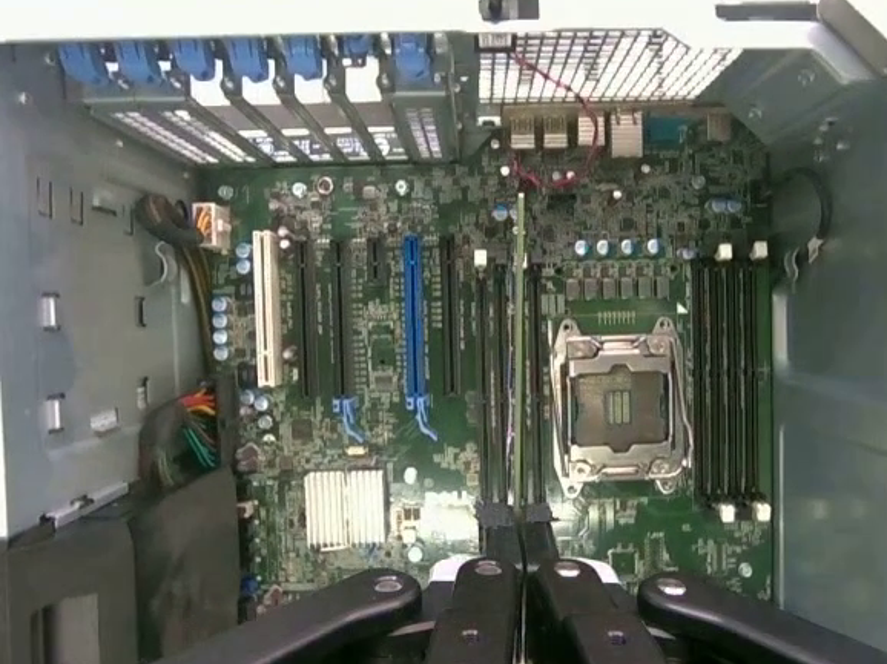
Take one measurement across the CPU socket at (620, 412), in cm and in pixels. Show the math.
Physical size ≈ 8.3 cm
Opposite edges: (618, 336), (622, 480)
Size in the image = √((622 − 618)² + (480 − 336)²) = 144 px
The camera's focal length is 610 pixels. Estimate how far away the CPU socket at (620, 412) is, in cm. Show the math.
Distance from the camera = focal length × physical size ÷ size in the image = 610 × 8.3 ÷ 144 = 35.2 cm
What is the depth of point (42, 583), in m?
0.21
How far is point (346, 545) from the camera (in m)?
0.34
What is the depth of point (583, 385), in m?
0.35
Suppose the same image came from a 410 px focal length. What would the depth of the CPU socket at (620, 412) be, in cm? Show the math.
Distance from the camera = focal length × physical size ÷ size in the image = 410 × 8.3 ÷ 144 = 23.6 cm
